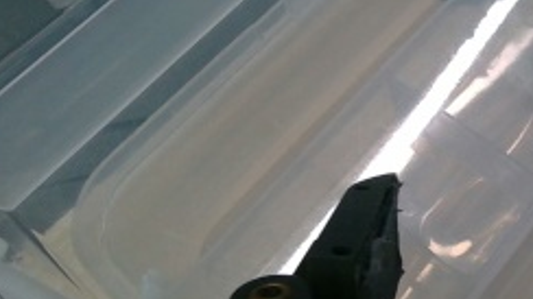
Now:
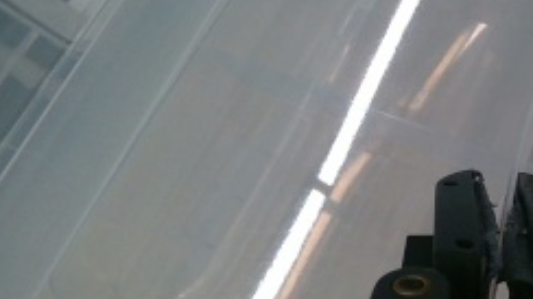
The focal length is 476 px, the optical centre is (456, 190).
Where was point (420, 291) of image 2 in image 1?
on the gripper
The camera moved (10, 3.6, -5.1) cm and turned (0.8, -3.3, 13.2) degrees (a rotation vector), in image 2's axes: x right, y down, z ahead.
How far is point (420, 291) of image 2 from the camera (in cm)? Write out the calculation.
In image 1: it moves with the camera, so can't triangulate
Estimated depth ≈ 7.2 cm
